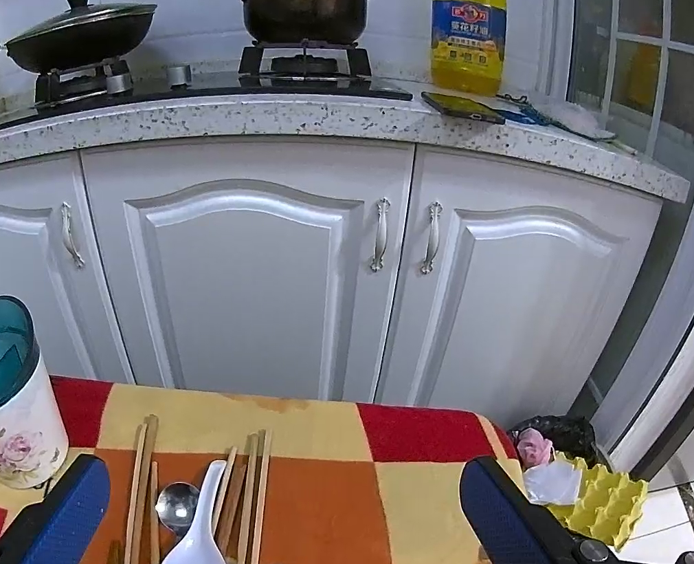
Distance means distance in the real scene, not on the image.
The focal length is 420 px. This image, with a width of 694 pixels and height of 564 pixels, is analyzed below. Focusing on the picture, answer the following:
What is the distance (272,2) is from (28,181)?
0.474 m

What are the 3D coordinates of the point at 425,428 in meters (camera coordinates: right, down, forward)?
(0.081, 0.141, 0.397)

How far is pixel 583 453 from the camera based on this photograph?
27.09 inches

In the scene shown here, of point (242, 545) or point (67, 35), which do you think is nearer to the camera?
point (242, 545)

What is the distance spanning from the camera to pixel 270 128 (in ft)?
1.531

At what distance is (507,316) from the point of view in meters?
0.663

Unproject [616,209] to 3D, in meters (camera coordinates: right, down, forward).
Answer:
(0.423, -0.126, 0.561)

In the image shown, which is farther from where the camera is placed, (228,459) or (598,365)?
(598,365)

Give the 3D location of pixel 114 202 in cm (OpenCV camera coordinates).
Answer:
(-31.7, -12.0, 52.0)

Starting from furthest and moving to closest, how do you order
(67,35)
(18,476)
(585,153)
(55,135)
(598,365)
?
(598,365) → (67,35) → (585,153) → (55,135) → (18,476)

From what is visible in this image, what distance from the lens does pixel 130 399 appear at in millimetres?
387

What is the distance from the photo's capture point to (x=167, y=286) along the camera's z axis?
0.599 meters

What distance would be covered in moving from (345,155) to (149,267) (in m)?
0.326

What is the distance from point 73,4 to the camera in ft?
1.949

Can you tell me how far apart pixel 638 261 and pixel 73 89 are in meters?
1.076

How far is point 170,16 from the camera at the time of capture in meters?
0.841

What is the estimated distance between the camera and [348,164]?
520mm

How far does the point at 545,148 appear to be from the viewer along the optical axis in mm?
490

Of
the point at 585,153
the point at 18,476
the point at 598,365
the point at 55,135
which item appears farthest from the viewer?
the point at 598,365

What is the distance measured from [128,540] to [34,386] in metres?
0.147

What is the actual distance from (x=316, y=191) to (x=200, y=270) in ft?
0.673

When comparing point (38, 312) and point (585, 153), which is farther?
point (38, 312)

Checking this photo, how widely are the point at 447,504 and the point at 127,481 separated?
0.284 m
